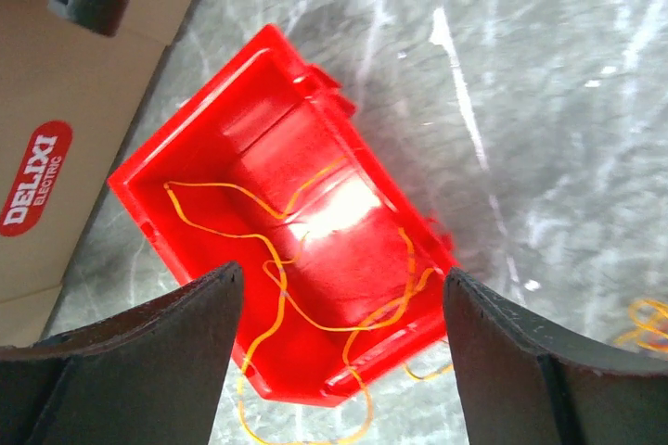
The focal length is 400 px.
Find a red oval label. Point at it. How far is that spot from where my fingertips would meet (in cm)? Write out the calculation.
Where the fingertips would meet: pixel (343, 272), depth ≈ 14.9 cm
Red oval label: pixel (47, 146), depth ≈ 22.5 cm
Forward = object depth - fingertip depth = 22.5 - 14.9 = 7.6 cm
Right of the fingertips ≈ -17.1 cm
Down from the fingertips ≈ -6.2 cm
Straight-line distance = √(forward² + right² + down²) = √(7.6² + (-17.1)² + (-6.2)²) = 19.7 cm
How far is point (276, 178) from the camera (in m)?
0.27
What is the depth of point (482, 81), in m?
0.24
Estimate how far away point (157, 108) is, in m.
0.28
